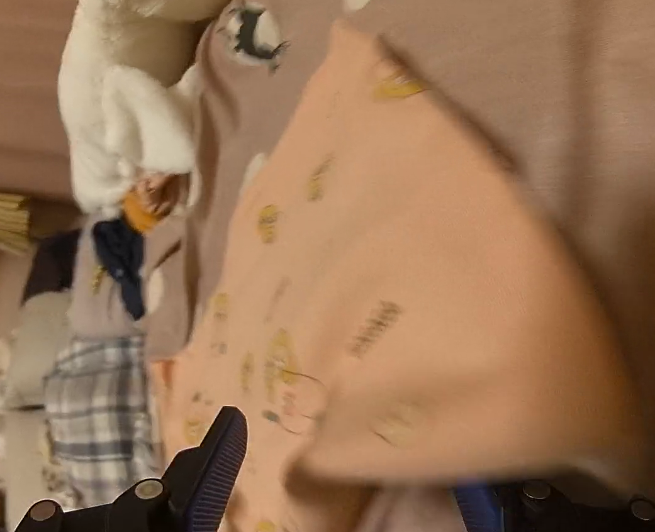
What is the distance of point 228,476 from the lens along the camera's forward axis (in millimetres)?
96

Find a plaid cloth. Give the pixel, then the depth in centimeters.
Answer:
(101, 405), 71.4 centimeters

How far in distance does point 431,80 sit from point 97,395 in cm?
89.2

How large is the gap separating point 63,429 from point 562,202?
100.9cm

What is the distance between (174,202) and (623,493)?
564 mm

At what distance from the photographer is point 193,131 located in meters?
0.419

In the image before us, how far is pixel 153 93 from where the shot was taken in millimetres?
388

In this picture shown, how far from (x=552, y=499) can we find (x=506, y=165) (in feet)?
0.296

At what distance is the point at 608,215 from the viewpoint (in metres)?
0.077

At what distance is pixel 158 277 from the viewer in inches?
19.94

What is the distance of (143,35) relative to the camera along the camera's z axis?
0.373 m

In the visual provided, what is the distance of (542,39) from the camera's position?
0.315 ft

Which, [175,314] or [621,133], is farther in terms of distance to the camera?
[175,314]

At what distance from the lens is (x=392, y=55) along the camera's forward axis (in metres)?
0.178

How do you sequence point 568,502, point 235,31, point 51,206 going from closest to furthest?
point 568,502
point 235,31
point 51,206

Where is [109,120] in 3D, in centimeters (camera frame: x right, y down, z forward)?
(-28.7, -20.1, 43.3)

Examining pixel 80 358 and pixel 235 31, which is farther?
pixel 80 358

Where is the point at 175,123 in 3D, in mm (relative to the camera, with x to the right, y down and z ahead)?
(-177, -171, 410)

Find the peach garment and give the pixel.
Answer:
[409,273]
